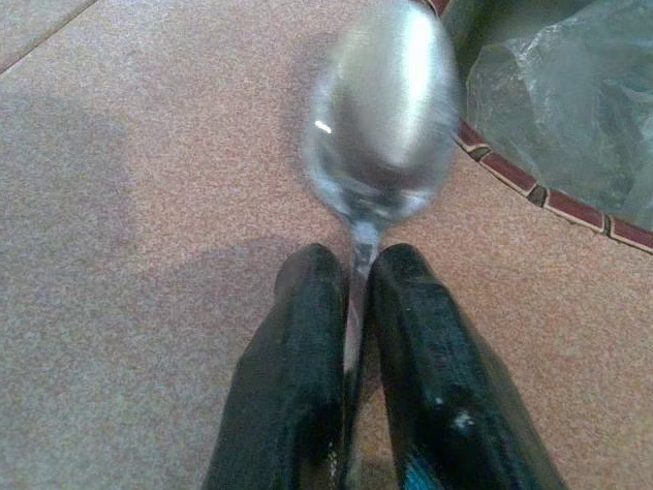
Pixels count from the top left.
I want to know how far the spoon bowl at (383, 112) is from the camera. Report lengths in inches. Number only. 4.5
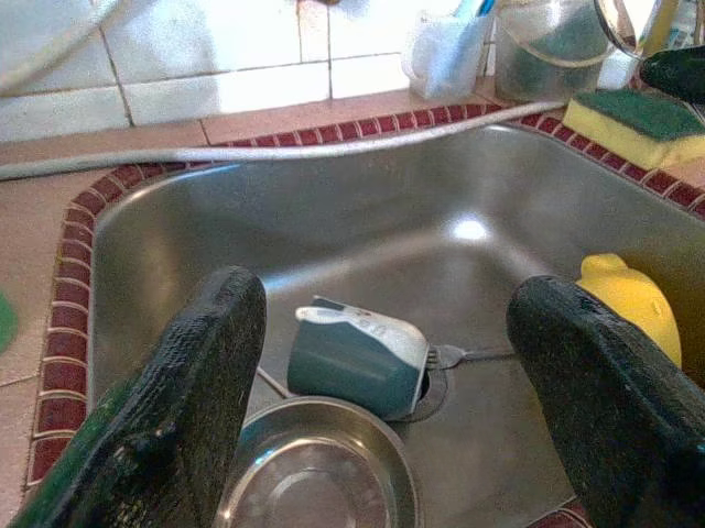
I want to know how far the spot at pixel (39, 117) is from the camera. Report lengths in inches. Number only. 13.9
